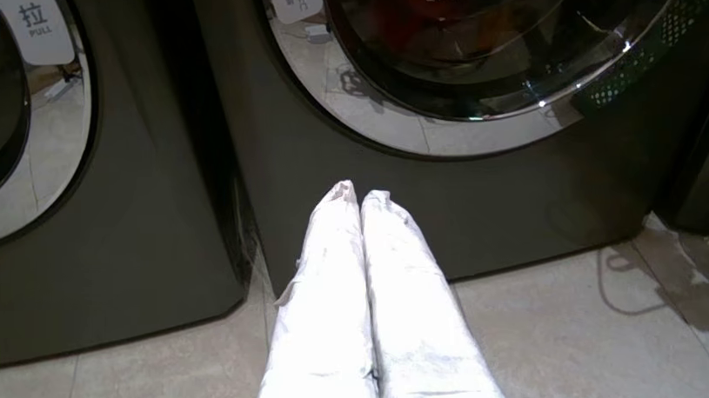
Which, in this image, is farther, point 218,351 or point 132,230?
point 218,351

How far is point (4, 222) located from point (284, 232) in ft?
1.27

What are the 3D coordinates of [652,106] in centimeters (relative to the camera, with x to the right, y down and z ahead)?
(41.0, -12.7, 84.8)

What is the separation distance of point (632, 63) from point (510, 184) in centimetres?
22.1

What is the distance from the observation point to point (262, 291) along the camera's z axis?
3.454ft

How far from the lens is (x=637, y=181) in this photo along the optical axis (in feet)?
3.13

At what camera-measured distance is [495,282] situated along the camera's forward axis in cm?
102.5

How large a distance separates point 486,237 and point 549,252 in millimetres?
143

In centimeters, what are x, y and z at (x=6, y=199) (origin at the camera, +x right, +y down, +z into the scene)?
(-45.4, 0.0, 70.9)

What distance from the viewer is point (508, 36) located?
28.59 inches

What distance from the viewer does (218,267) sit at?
0.93 m

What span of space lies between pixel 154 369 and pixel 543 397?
0.64 metres

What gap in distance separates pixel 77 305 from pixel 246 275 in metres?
0.30

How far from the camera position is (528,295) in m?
1.00

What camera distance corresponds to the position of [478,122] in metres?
0.78

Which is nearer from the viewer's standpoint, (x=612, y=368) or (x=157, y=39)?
(x=157, y=39)

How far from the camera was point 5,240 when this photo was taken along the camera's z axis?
0.76 meters

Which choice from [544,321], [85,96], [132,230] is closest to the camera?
[85,96]

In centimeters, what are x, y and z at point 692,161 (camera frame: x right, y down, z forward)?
(54.5, -5.9, 99.0)

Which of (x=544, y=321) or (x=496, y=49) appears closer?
(x=496, y=49)

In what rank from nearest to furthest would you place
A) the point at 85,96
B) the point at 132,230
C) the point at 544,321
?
the point at 85,96 < the point at 132,230 < the point at 544,321

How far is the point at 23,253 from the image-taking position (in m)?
0.79

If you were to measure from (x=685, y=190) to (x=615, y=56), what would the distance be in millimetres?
379
